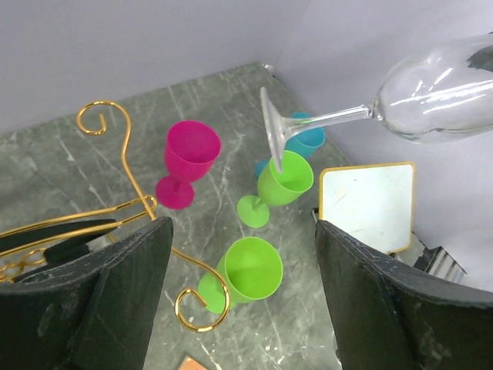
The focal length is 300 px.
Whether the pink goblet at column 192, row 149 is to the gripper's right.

Nope.

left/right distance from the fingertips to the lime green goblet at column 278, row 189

Right by 4.9 centimeters.

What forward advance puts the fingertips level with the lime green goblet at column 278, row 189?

About 23.4 centimeters.

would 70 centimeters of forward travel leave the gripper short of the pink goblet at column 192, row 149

Nope.

